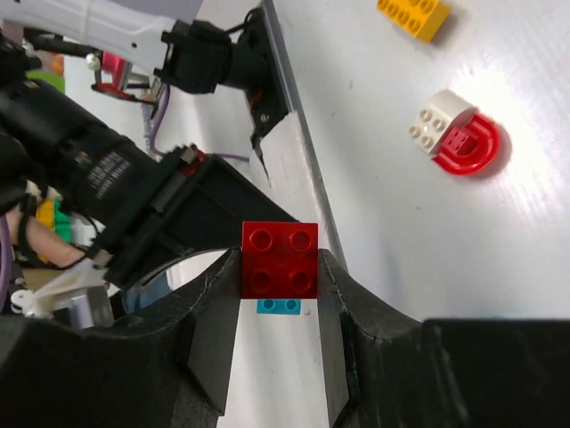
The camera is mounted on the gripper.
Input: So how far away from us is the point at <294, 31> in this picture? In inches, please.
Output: roughly 18.8 inches
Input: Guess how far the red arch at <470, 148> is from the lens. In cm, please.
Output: roughly 27.2 centimetres
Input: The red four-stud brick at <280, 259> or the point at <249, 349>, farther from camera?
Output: the point at <249, 349>
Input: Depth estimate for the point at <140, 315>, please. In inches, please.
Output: roughly 3.1 inches
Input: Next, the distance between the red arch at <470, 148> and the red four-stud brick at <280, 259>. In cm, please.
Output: roughly 20.5 centimetres
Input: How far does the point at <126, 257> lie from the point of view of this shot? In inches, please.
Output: roughly 8.1 inches
